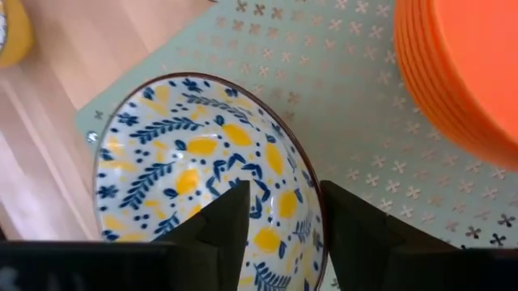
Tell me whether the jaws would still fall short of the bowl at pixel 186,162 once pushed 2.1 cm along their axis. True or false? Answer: true
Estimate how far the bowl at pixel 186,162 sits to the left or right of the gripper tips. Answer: left 5.3 cm
